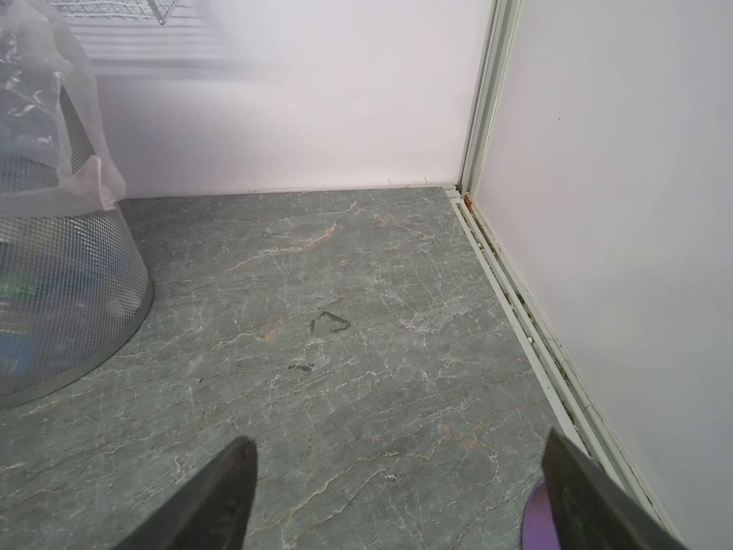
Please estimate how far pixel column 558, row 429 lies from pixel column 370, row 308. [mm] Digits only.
249
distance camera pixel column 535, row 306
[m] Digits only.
0.508
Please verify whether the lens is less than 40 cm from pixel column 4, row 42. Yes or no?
yes
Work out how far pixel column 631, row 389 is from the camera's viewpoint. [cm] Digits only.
35.0
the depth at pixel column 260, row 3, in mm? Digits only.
482
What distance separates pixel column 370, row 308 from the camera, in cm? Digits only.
44.9
